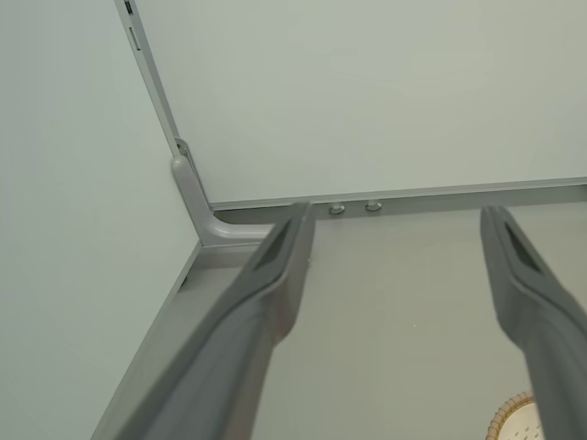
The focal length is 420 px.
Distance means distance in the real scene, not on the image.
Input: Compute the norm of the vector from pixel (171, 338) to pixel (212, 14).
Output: ~22.0 inches.
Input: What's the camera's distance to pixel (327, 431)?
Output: ~23.0 inches.
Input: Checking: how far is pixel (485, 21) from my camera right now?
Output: ~25.6 inches.
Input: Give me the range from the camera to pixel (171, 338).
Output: ~30.6 inches.
